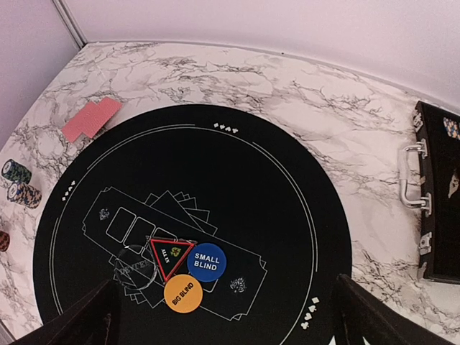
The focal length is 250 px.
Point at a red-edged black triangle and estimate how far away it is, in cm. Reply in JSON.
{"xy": [169, 251], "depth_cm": 30.0}
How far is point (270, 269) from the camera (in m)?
0.276
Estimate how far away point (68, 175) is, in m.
0.386
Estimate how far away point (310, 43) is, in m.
0.439
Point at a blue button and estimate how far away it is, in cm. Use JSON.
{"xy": [206, 260], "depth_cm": 29.0}
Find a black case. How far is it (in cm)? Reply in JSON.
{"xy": [436, 126], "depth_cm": 30.4}
